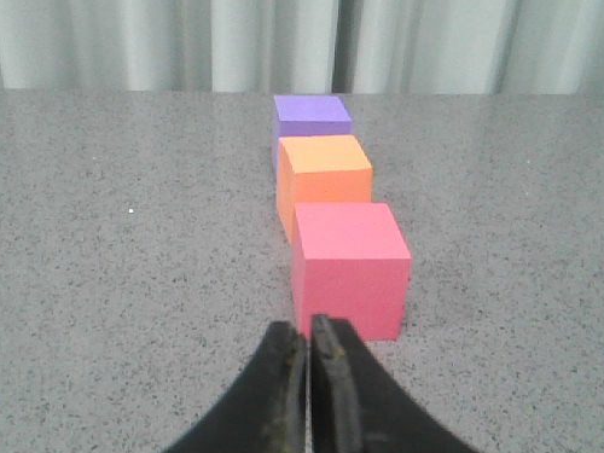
distance from camera to the spot at [529, 318] (centimeters) ... 37.6
estimated depth of the spot at [184, 358] (centimeters) ... 33.0
straight-line distance the spot at [529, 318] to the spot at [342, 350] (centimeters) ... 30.9
the spot at [468, 162] depth estimate (centimeters) ... 57.0
